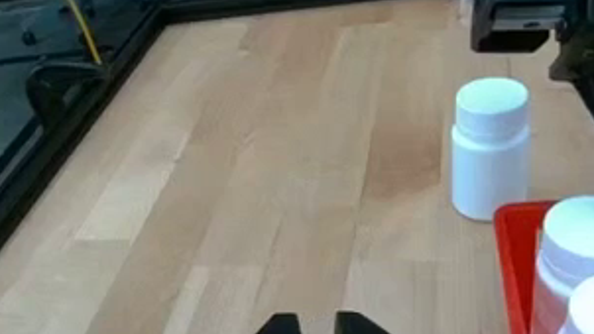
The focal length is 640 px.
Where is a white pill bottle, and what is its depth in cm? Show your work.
Location: (488, 130)
Endpoints: (490, 79), (490, 219)
Span in pixels = 219 - 79 = 140 px
Real span ≈ 7.3 cm
Depth = focal length * real span / span in pixels = 640 * 7.3 / 140 = 33.4 cm
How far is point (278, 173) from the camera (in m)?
0.42
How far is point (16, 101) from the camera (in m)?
2.42
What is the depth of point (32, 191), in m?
0.45
